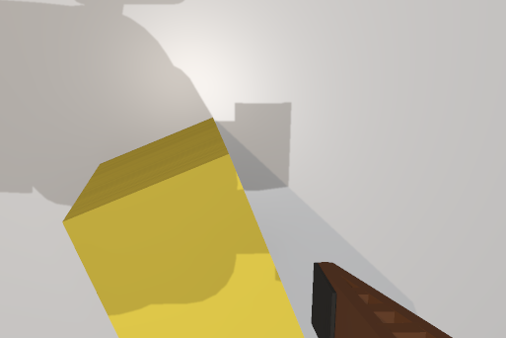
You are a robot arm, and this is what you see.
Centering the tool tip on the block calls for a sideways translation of 10mm right.
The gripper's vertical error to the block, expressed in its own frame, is 4mm up.
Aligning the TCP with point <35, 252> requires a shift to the left.
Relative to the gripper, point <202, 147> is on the right.
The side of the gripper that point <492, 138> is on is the right.
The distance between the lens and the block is 138mm.
